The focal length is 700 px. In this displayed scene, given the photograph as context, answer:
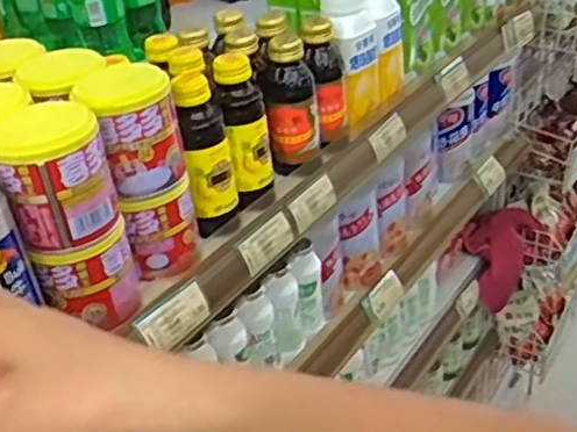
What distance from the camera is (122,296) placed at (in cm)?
47.0

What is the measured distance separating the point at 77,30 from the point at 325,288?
0.438 metres

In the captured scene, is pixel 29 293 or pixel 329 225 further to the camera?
pixel 329 225

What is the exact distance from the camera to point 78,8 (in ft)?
2.705

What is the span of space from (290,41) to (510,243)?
698mm

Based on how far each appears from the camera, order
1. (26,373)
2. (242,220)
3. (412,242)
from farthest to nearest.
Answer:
(412,242) → (242,220) → (26,373)

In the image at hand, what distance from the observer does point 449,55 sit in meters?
0.788

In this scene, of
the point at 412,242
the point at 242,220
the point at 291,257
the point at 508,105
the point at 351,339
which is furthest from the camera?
the point at 508,105

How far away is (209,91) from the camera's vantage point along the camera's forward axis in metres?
0.513

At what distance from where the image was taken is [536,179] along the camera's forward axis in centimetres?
126.5

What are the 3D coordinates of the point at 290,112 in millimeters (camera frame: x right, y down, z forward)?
(1, -87, 590)

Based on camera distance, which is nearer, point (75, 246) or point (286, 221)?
point (75, 246)

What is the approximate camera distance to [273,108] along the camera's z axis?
593 millimetres

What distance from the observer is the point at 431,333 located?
1051 mm

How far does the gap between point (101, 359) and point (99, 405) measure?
1.9cm

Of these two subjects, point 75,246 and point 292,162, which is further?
point 292,162

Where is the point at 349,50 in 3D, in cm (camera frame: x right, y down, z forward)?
(5.5, -15.0, 63.7)

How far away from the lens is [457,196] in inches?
38.79

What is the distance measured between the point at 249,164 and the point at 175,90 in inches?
3.63

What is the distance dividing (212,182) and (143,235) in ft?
0.233

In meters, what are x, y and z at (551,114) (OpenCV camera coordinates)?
(0.452, -0.175, 1.211)

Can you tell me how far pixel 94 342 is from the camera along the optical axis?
299 mm

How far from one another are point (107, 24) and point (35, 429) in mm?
642
